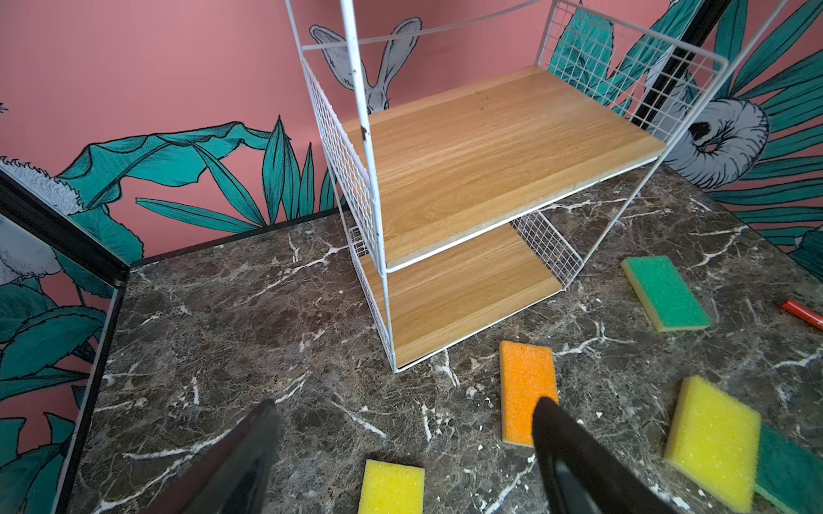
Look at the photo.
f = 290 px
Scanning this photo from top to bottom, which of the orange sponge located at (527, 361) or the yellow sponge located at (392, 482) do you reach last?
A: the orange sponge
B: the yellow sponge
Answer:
B
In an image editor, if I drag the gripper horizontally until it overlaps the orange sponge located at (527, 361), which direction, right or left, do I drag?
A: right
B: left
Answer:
A
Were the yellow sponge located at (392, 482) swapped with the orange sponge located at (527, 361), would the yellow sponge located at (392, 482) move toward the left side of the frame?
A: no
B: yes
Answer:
A
